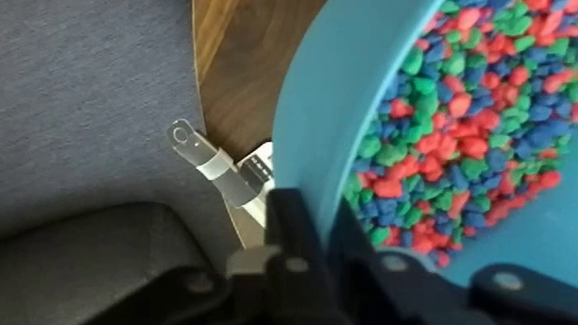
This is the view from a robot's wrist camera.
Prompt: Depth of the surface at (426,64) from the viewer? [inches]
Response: It's roughly 8.7in from the lens.

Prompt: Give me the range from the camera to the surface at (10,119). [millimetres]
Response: Maybe 1327mm.

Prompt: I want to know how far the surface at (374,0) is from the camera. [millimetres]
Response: 160mm.

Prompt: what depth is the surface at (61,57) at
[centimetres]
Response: The camera is 124.7cm from the surface at (61,57).

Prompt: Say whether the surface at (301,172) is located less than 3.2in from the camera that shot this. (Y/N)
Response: N

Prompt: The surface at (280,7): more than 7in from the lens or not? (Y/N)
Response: Y

